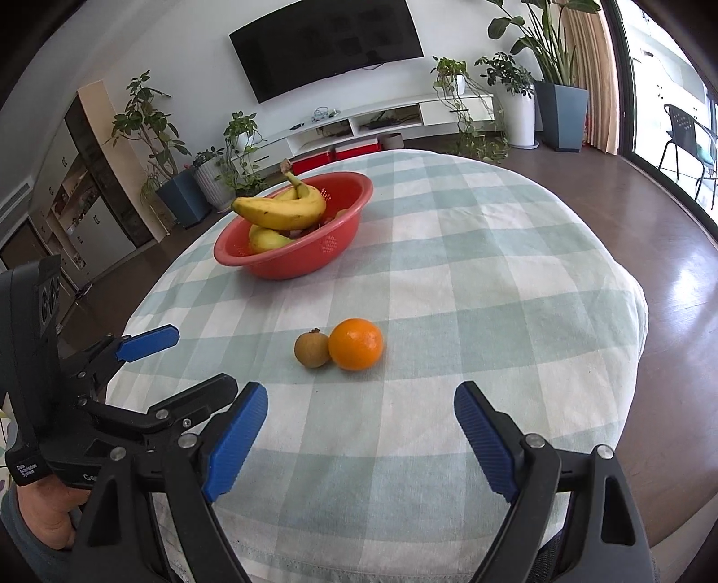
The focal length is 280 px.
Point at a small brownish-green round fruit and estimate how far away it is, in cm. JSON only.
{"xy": [313, 345], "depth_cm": 19.4}
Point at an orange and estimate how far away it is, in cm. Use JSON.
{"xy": [355, 341], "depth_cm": 17.8}
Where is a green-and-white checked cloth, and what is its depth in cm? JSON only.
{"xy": [482, 280], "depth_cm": 21.4}
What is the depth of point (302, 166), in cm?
197.7
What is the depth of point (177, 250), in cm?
200.3
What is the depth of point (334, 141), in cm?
178.0
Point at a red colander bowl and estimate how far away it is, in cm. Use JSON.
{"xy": [348, 191], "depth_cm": 31.9}
